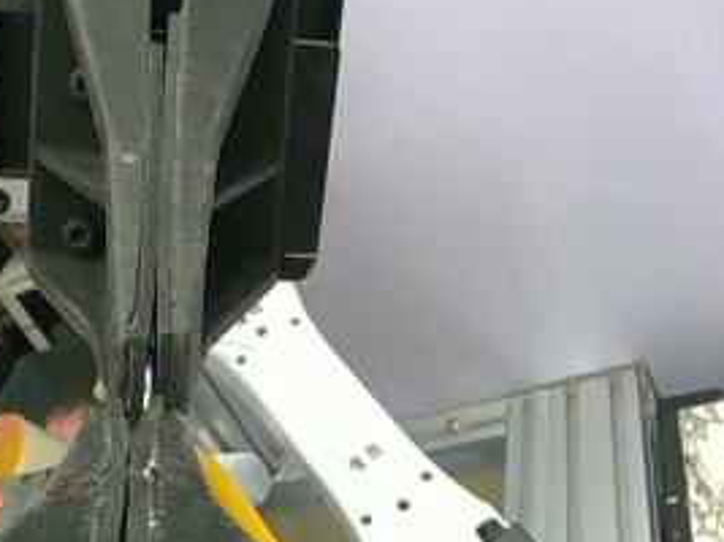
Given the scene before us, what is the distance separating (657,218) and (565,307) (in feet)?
0.294

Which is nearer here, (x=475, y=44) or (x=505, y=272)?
(x=475, y=44)

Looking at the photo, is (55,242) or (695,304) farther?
(695,304)

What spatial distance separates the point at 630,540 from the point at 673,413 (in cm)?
10.6

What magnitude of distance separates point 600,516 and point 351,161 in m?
0.268

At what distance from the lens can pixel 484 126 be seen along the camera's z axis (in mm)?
673

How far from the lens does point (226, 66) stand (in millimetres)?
173

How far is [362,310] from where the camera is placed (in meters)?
0.775

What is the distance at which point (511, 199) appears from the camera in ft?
2.301

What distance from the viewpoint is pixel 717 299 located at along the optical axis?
722 millimetres

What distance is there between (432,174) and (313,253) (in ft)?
1.568

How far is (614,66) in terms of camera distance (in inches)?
25.17

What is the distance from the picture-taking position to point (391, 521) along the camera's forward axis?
48.4 centimetres

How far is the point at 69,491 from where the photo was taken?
0.109 metres

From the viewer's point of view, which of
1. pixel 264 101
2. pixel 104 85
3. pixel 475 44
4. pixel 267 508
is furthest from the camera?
pixel 267 508

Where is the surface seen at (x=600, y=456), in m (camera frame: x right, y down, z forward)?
(0.149, 0.119, 0.710)

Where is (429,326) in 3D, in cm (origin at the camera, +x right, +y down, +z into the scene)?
(4.6, 4.0, 77.5)

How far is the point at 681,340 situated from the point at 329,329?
0.238 metres

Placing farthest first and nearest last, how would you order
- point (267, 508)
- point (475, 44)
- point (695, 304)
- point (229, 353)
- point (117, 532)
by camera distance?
1. point (267, 508)
2. point (695, 304)
3. point (475, 44)
4. point (229, 353)
5. point (117, 532)

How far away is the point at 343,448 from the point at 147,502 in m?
0.403

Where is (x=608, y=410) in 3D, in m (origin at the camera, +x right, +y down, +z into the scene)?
(0.161, 0.093, 0.743)

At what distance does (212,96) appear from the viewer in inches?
6.69

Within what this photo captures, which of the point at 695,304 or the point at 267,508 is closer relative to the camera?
the point at 695,304
